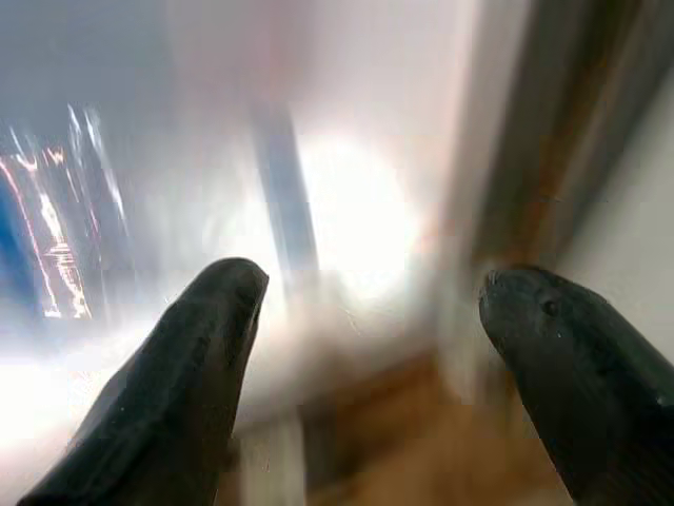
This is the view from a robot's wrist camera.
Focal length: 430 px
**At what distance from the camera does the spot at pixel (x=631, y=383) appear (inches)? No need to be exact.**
Roughly 2 inches.

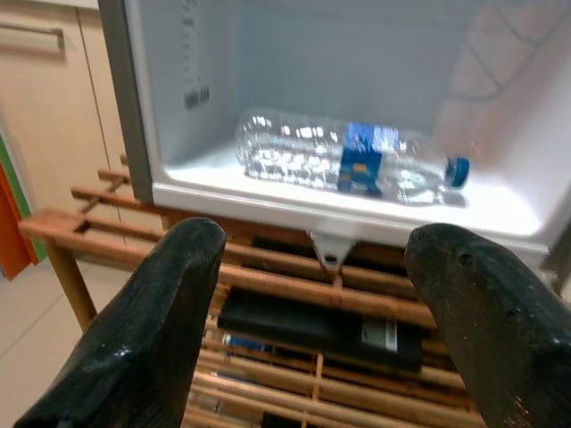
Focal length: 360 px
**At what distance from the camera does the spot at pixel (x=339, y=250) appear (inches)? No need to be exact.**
Roughly 13 inches.

